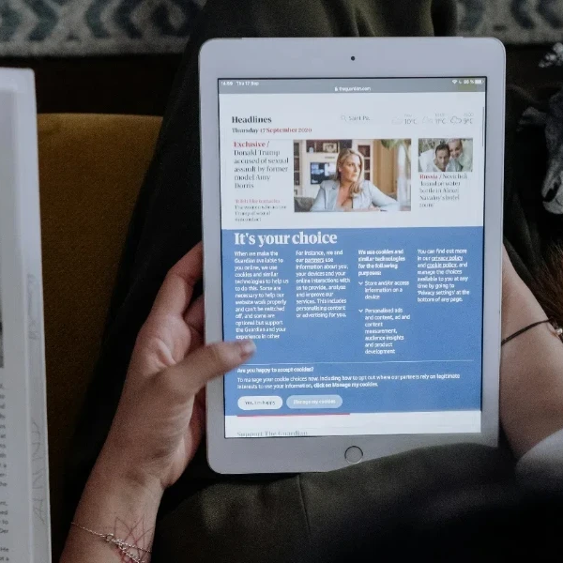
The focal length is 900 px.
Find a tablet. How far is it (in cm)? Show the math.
Position in the image: (350, 248)
Edges: (342, 465), (357, 41)
Span in pixels = sqrt((357 - 342)^2 + (465 - 41)^2) = 424 px
True span ≈ 23.8 cm
Distance = focal length * true span / span in pixels = 900 * 23.8 / 424 = 50.5 cm
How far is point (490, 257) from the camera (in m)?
0.507
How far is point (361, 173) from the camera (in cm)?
49.7
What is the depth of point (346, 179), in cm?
49.7
